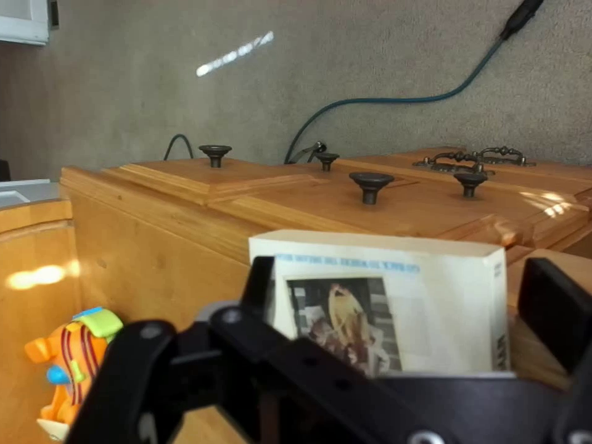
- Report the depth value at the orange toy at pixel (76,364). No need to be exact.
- ~333 millimeters.
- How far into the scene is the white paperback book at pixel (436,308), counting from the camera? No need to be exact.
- ~143 millimeters.
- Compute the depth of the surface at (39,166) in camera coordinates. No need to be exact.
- ~3212 millimeters.
